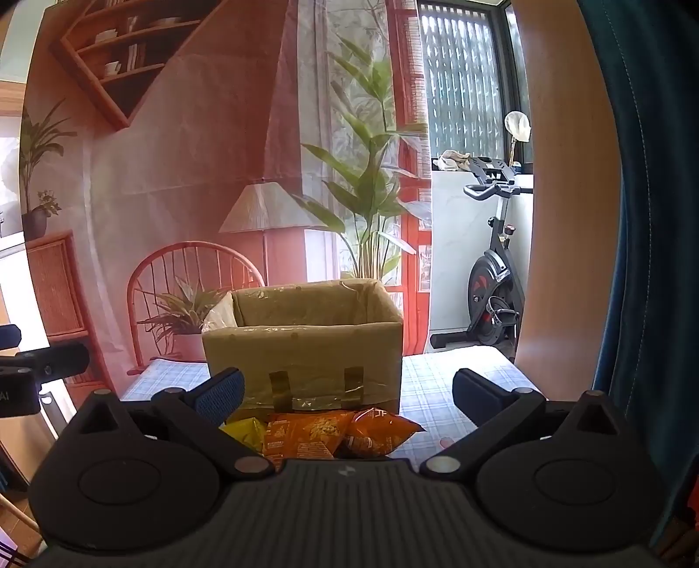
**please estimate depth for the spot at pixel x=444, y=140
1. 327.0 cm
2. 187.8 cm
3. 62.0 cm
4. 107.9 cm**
2

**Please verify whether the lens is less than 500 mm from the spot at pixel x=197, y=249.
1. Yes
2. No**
2

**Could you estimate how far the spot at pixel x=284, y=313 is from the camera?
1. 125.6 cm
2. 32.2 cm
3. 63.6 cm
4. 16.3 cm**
3

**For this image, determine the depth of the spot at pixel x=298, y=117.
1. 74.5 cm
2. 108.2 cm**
1

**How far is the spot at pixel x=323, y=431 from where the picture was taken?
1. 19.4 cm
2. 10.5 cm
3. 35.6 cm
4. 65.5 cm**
3

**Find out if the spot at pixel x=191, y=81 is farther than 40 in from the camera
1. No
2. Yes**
1

